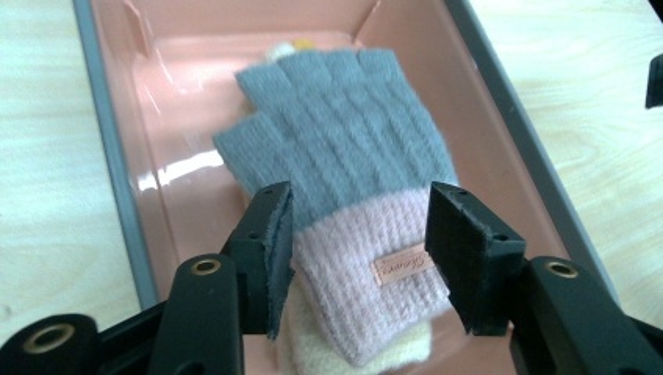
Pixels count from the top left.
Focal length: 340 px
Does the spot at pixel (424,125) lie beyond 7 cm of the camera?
Yes

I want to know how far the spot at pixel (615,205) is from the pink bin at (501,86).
Approximately 24.6 cm

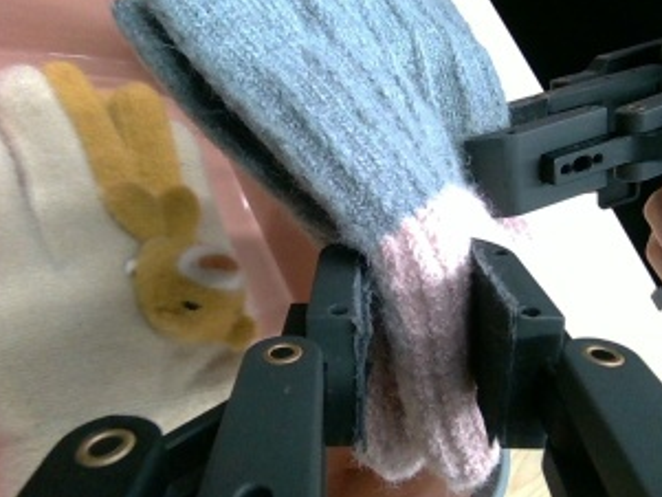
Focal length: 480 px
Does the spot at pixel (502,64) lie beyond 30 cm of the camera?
Yes

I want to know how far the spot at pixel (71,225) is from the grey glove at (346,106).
Approximately 12.3 cm

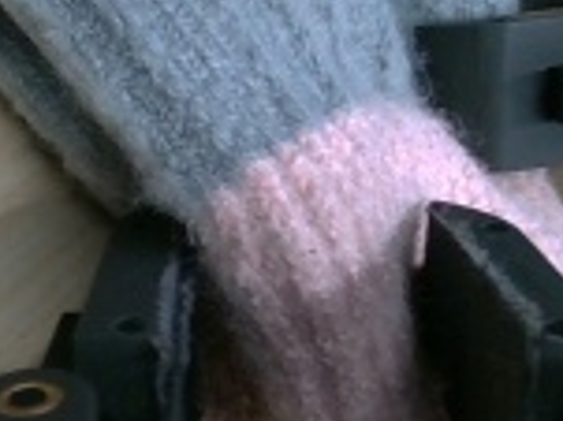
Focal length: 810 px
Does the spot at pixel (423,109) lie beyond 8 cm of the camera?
Yes

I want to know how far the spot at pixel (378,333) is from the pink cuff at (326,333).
Approximately 0.9 cm

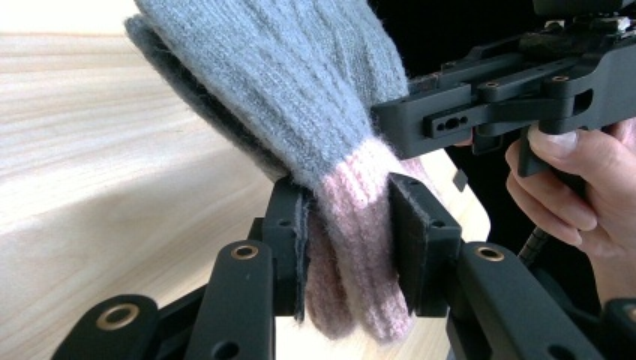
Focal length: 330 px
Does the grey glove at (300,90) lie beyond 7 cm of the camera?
Yes

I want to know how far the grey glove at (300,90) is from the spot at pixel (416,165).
Approximately 6.0 cm

